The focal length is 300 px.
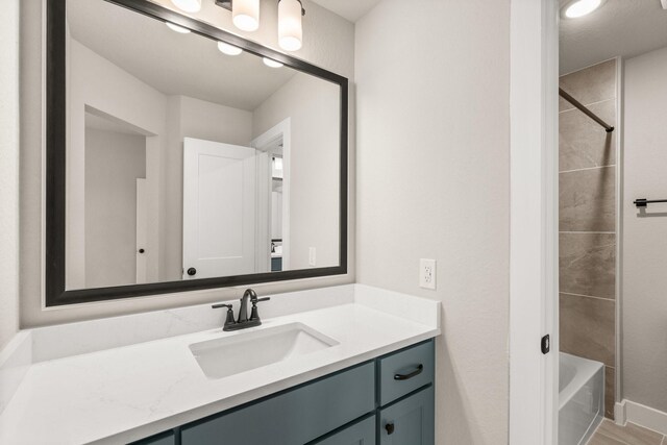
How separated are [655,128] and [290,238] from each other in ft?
7.89

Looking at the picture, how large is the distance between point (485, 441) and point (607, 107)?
7.55 ft

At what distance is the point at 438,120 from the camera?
1.23 meters

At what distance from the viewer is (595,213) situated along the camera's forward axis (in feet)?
6.94

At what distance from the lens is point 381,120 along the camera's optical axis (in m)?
1.49

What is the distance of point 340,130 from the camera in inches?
63.7

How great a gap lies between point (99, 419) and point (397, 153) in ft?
4.32

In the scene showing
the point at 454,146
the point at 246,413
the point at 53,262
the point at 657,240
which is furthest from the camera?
the point at 657,240

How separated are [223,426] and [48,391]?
449 mm

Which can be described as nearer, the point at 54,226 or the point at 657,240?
the point at 54,226

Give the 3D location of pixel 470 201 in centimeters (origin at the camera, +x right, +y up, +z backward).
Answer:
(51, 8, -112)

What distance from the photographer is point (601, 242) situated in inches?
82.3

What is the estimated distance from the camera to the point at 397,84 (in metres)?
1.40

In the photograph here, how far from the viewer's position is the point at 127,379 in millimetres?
808

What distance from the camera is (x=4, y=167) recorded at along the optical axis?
755 mm

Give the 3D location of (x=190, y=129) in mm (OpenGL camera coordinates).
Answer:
(-579, 375, -1226)

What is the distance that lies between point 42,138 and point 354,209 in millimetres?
1253

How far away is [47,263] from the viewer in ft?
3.00

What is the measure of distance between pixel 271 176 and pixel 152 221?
1.77 ft

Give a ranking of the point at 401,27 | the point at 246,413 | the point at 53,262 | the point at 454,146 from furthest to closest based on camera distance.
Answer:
the point at 401,27, the point at 454,146, the point at 53,262, the point at 246,413

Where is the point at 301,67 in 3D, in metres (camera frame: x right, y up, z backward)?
(-0.16, 0.76, -1.48)

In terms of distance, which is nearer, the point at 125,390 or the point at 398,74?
the point at 125,390

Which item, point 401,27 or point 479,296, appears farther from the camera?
point 401,27
